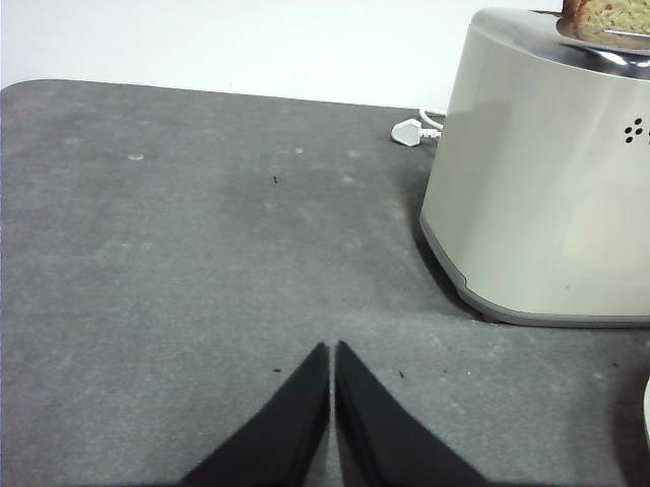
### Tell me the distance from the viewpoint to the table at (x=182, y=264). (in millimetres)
341

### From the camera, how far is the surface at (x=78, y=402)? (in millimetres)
237

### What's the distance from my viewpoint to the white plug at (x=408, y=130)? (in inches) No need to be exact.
24

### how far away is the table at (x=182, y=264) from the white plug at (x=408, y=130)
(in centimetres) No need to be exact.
37

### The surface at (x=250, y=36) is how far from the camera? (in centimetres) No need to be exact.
66

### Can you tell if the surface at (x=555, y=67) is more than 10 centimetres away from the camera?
yes

